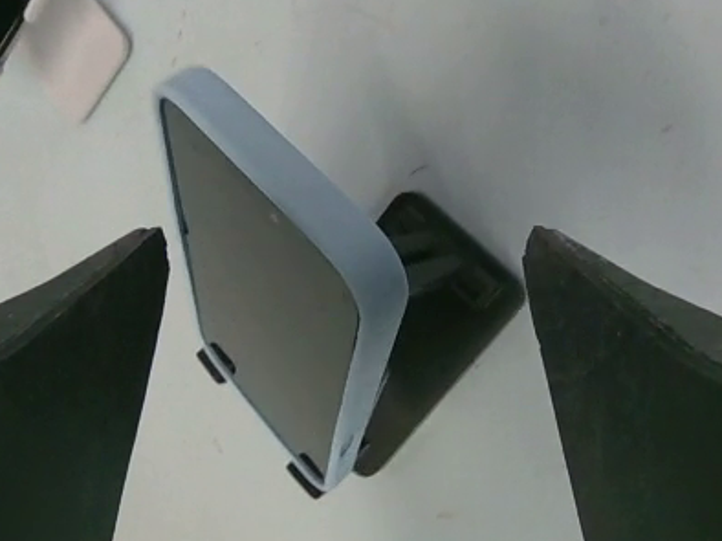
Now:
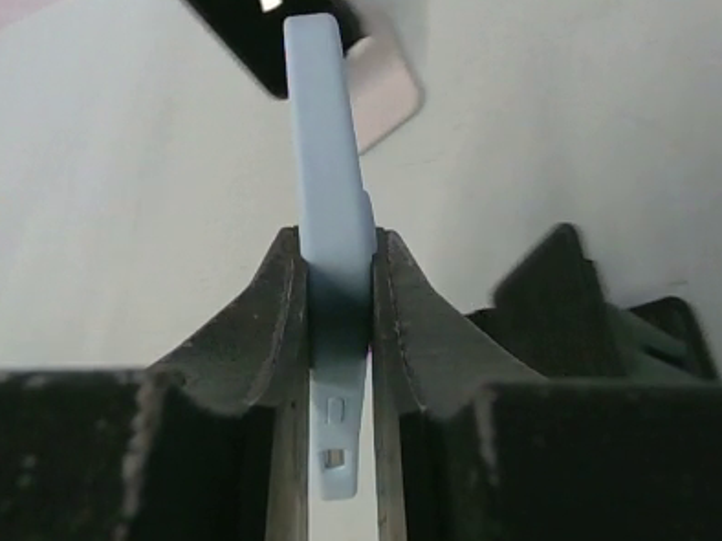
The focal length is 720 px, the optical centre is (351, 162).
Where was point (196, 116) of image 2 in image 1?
out of view
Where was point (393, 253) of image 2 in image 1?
on the gripper
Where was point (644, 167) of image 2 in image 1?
[358, 55]
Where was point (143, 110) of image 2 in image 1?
out of view
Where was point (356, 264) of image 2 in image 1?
moved
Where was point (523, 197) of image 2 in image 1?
hidden
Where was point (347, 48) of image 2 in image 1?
[19, 10]
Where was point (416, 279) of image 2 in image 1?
on the gripper
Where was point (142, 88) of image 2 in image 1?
out of view
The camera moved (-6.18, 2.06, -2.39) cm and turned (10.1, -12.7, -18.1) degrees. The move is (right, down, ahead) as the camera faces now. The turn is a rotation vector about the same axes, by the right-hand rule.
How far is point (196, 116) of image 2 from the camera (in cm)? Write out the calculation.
Match in image 1: out of view, so can't triangulate
Depth by eye: about 60.2 cm
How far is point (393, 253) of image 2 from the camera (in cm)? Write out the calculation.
Match in image 1: it moves with the camera, so can't triangulate
Depth by eye: about 12.4 cm
